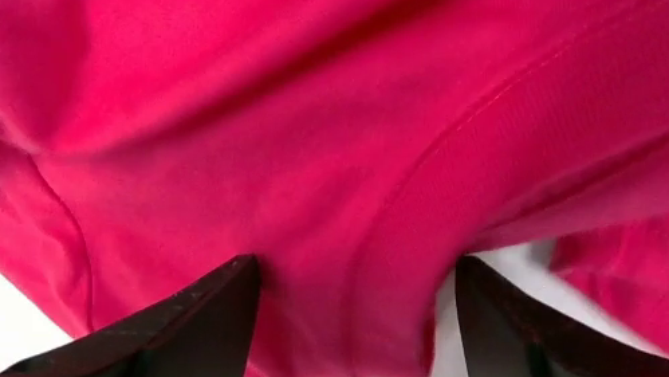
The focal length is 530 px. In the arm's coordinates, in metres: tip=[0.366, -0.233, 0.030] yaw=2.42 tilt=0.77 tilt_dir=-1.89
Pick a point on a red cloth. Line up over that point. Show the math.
Red cloth: at (359, 82)
Spot straight below the gripper: (353, 267)
Gap right in the picture ≈ 0.012 m
Gap up in the picture ≈ 0.050 m
Picture right, in the arm's axes = (cos(yaw), sin(yaw)) = (cos(2.42), sin(2.42)) = (-0.751, 0.661)
Picture up, in the arm's axes = (-sin(yaw), cos(yaw)) = (-0.661, -0.751)
Move = gap right · picture right + gap up · picture up = 0.012 · (-0.751, 0.661) + 0.050 · (-0.661, -0.751) = (-0.042, -0.030) m
Goal = tip + move = (0.366, -0.233) + (-0.042, -0.030) = (0.324, -0.263) m
Distance to move = √((-0.042)² + (-0.030)²) = 0.052 m
Lined up before moving (within 0.02 m)? 0.052 ≥ 0.02, so no
